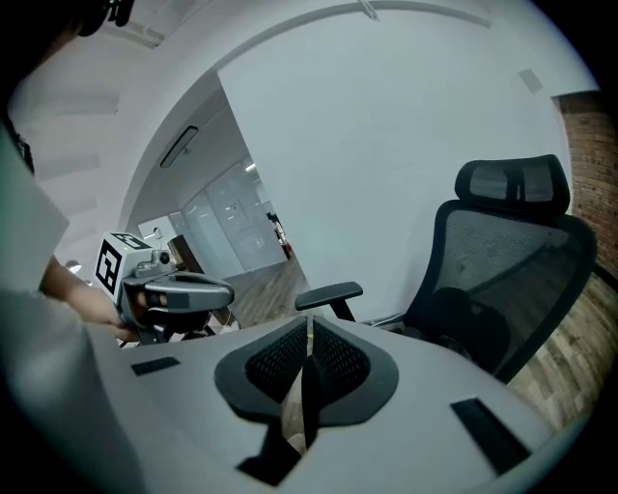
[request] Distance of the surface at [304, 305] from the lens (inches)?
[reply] 18.9 inches or so.
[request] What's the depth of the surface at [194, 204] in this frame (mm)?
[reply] The camera is 3185 millimeters from the surface at [194, 204].
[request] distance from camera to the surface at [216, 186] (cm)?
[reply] Somewhere near 290.9 centimeters.
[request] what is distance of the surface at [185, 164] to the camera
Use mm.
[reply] Estimated at 2323 millimeters.
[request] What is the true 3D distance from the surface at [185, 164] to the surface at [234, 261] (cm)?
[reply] Best guess: 255.1 centimeters.
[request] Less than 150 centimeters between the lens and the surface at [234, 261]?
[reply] No.
